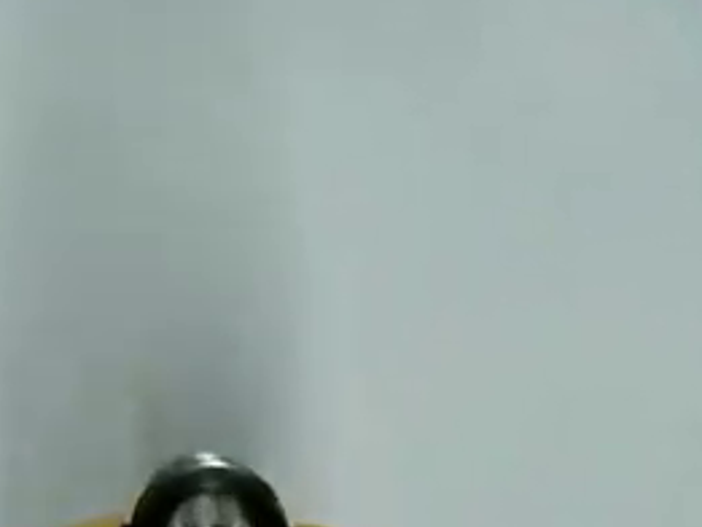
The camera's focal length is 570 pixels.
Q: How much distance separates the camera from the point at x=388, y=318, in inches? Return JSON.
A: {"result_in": 7.0}
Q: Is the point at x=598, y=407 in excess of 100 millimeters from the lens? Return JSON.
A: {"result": true}
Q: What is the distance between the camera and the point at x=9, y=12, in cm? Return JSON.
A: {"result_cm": 17.3}
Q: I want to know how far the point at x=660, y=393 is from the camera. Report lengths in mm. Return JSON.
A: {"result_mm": 201}
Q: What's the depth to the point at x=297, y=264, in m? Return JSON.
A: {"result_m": 0.175}
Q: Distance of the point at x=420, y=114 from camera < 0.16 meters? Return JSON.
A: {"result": false}
